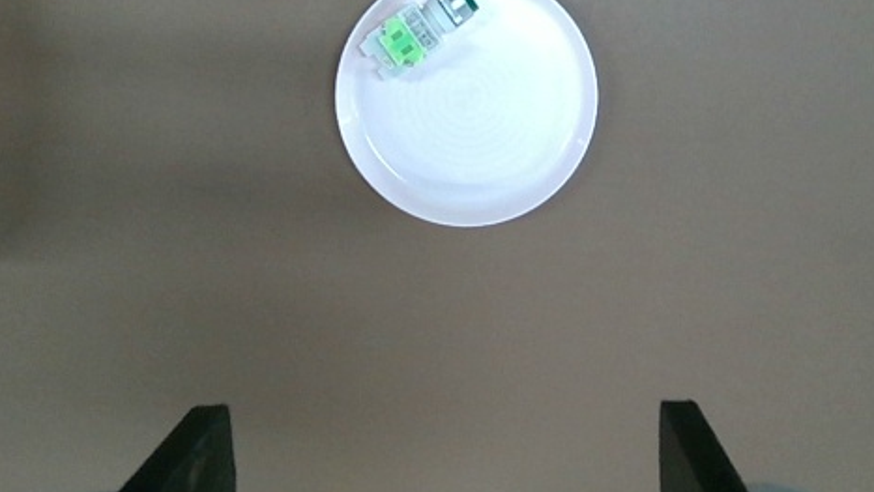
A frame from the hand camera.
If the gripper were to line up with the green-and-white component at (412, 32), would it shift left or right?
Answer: Left.
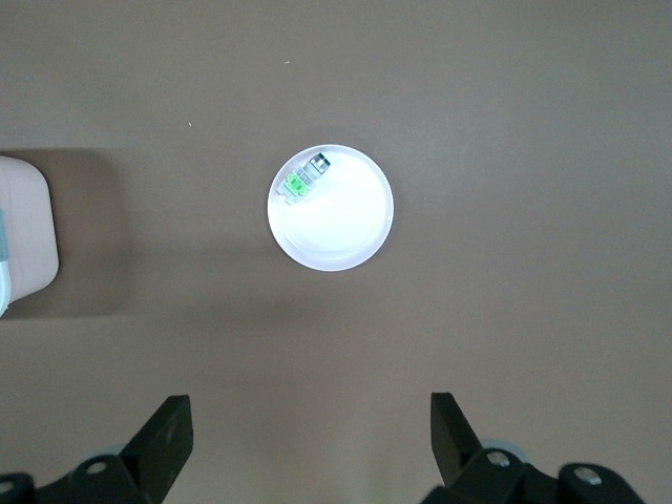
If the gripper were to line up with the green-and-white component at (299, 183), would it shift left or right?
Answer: Left.
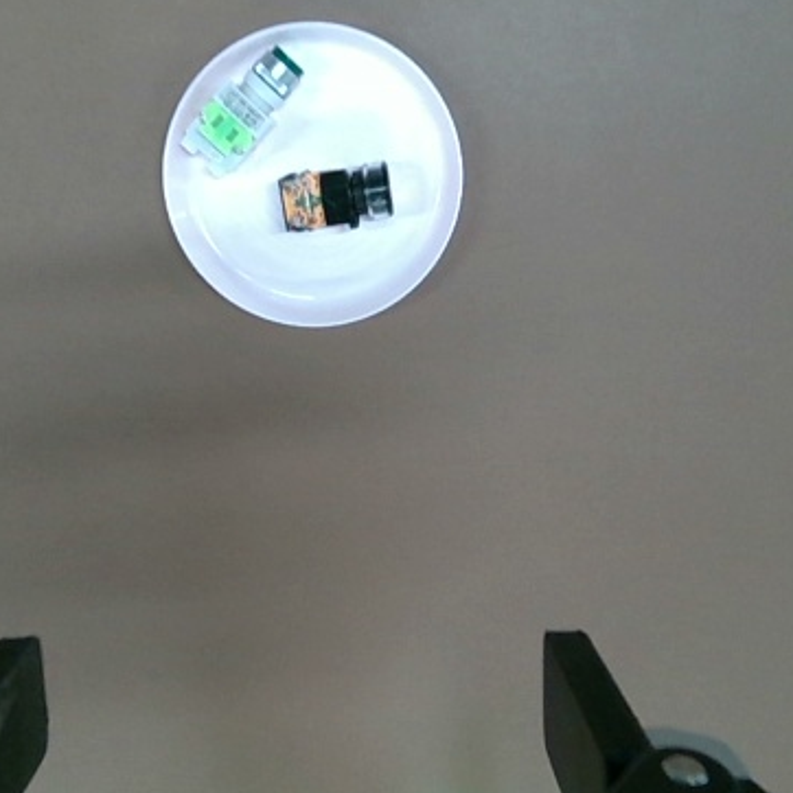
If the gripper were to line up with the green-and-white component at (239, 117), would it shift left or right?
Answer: Left.
